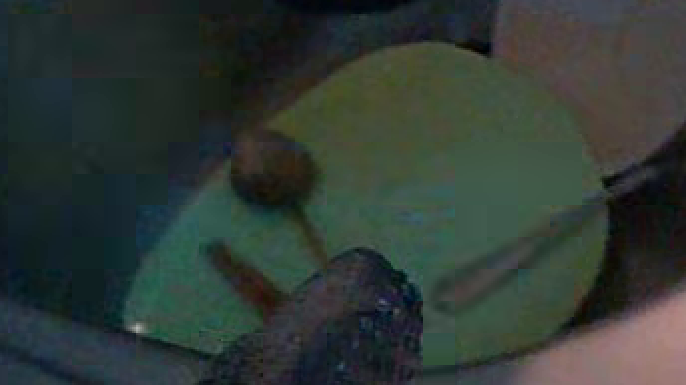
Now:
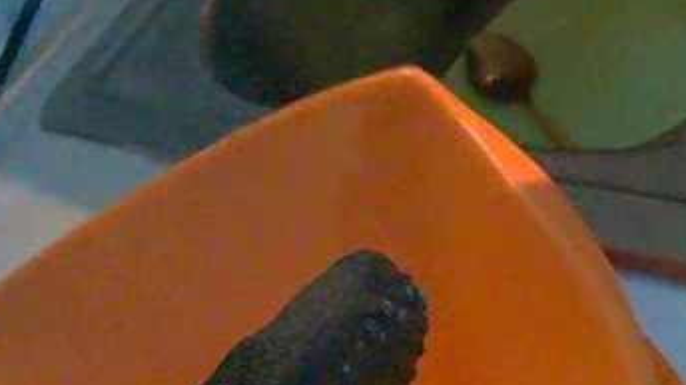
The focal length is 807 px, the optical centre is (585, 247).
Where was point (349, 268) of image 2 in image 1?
on the gripper
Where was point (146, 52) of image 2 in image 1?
out of view
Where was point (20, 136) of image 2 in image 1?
out of view
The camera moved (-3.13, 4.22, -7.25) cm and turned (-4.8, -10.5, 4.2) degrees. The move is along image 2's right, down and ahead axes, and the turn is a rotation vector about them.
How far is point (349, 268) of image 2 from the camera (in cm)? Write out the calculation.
Match in image 1: it moves with the camera, so can't triangulate
Estimated depth: about 9.7 cm
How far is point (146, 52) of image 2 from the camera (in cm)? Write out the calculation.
Match in image 1: out of view, so can't triangulate
Estimated depth: about 36.5 cm
